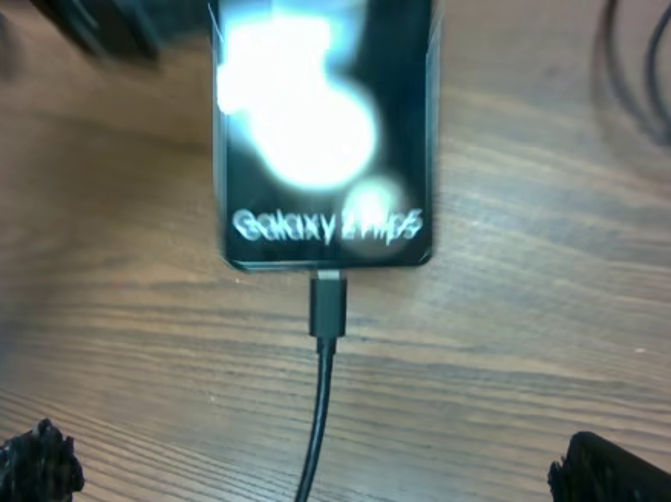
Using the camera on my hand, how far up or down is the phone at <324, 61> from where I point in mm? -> Nudge it 67 millimetres up.
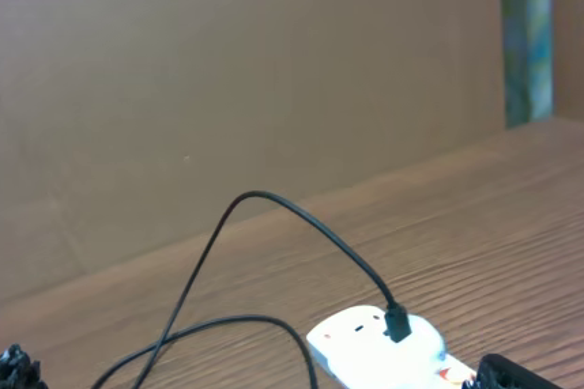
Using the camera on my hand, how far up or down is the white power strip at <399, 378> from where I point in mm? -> Nudge it 120 millimetres down.
